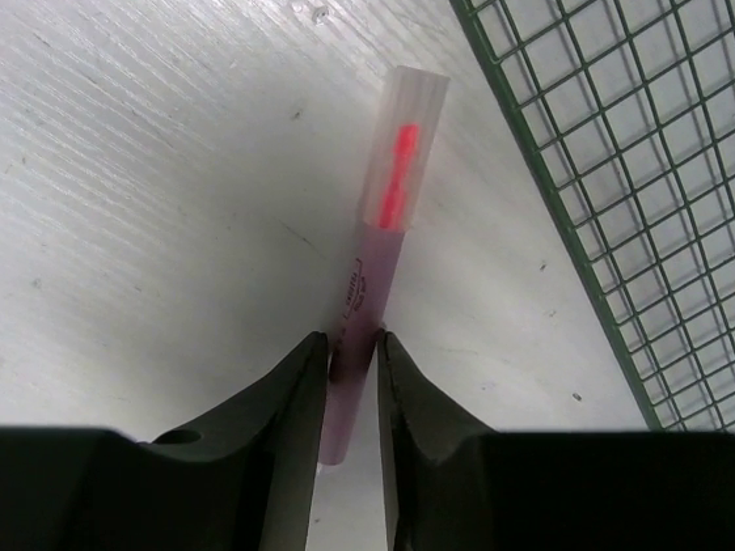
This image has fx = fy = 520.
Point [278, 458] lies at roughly 9 centimeters from the camera.
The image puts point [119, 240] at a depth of 13 centimeters.
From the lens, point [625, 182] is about 14 centimeters away.
